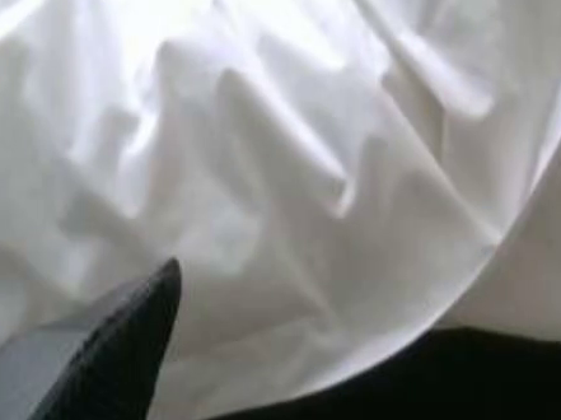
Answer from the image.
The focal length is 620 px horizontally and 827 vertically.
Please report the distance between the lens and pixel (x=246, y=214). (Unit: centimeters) Maybe 28.5 centimetres.
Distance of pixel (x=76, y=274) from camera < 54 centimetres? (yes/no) Yes
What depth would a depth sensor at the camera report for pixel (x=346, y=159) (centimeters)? Looks like 29.6 centimetres.
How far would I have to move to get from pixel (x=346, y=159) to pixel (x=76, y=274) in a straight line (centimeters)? Around 12.2 centimetres.
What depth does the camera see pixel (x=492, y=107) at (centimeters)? 30.7 centimetres from the camera.
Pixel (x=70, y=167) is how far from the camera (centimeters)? Somewhere near 27.8 centimetres.
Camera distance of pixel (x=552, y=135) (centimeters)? About 31.3 centimetres from the camera.
